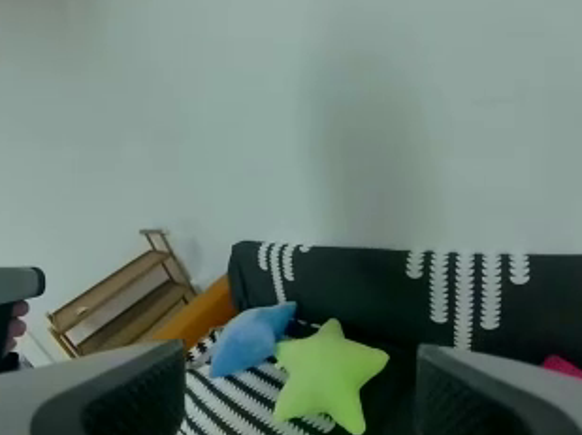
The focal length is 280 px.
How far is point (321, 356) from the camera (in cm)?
69.6
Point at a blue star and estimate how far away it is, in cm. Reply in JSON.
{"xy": [251, 341], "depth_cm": 82.7}
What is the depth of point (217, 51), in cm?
83.0
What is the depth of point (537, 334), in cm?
53.0
